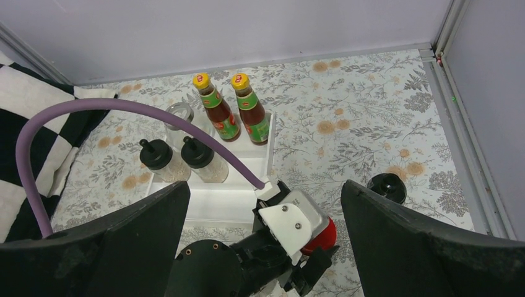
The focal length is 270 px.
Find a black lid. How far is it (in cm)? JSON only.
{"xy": [157, 151], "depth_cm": 54.0}
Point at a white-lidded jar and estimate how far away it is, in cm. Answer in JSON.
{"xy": [181, 106], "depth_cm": 60.5}
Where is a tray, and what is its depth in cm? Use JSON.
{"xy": [223, 201], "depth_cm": 57.9}
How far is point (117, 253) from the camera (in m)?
0.080
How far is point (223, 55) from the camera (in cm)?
79.1
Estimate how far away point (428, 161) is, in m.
0.532
